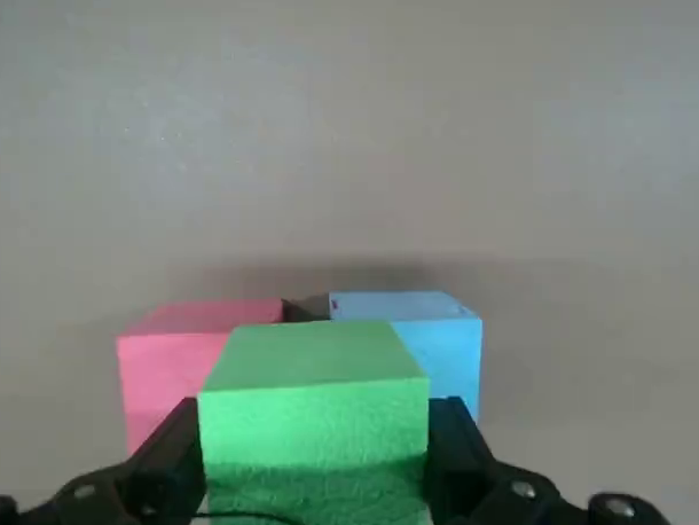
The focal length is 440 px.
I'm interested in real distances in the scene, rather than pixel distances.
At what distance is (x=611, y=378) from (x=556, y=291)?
66mm

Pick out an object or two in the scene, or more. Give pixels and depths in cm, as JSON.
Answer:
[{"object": "green block", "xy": [313, 402], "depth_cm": 10.8}, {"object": "red block", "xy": [166, 355], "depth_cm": 17.2}]

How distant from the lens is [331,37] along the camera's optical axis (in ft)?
0.71

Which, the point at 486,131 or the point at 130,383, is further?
the point at 486,131

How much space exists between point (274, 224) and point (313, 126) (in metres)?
0.05

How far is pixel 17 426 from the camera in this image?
226mm

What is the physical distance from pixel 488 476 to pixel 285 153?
172 mm

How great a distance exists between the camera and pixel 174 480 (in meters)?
0.10

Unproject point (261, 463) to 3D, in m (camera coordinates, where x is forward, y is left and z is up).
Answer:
(0.109, 0.022, -0.050)

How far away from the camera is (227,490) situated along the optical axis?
0.11 meters

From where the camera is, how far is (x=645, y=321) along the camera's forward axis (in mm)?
253

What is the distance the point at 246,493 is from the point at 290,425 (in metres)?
0.02

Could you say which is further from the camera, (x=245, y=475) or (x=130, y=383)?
(x=130, y=383)

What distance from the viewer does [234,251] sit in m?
0.23

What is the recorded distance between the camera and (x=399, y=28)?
21.8 centimetres

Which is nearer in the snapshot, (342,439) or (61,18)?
(342,439)

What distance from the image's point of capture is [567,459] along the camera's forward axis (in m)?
0.26

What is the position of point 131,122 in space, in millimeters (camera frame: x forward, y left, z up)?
(212, 104, 67)
